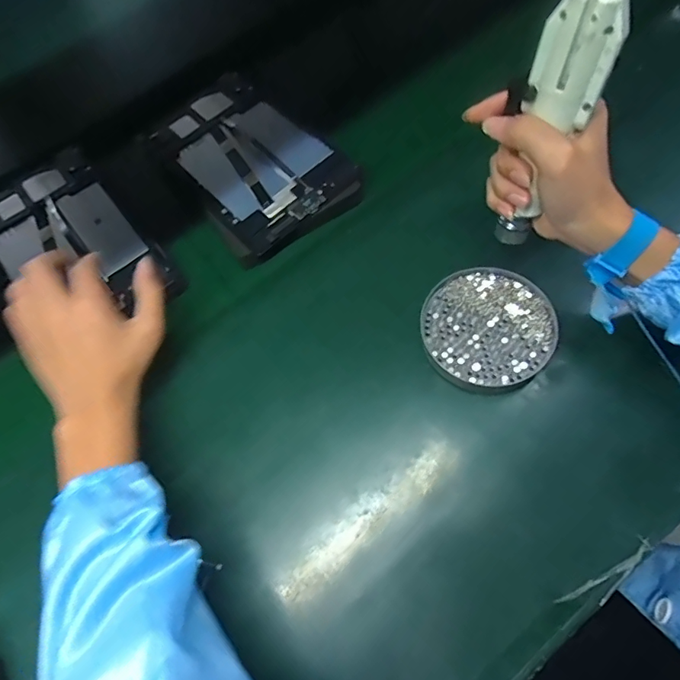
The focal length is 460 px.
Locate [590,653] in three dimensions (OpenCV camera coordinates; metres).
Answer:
(0.224, 0.280, 0.414)

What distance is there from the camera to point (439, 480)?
380 mm

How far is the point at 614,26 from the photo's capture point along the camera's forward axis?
252mm

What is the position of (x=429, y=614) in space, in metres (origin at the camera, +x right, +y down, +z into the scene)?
(0.067, 0.204, 0.345)

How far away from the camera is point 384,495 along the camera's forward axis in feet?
1.241

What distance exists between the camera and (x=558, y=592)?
1.129ft

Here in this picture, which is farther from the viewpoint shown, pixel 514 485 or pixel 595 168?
pixel 514 485

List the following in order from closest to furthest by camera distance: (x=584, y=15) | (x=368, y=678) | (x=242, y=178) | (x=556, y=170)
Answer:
(x=584, y=15), (x=556, y=170), (x=368, y=678), (x=242, y=178)

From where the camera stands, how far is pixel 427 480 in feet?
1.243

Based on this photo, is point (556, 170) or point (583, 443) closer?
point (556, 170)

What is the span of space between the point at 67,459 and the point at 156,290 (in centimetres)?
14.7

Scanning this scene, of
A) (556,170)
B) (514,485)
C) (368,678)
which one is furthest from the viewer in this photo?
(514,485)

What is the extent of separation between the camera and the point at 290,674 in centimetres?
33.8

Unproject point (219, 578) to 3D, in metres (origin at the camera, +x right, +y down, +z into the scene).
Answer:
(-0.094, 0.186, 0.362)

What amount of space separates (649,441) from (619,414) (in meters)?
0.029

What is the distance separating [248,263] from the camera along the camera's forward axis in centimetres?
47.7

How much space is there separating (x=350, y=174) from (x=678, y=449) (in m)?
0.395

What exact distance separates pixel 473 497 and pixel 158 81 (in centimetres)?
161.3

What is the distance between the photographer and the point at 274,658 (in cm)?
34.1

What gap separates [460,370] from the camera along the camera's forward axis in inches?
15.76

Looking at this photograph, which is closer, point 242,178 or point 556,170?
point 556,170

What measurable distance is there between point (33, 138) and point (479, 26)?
1.227 meters

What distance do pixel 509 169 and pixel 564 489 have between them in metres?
0.252
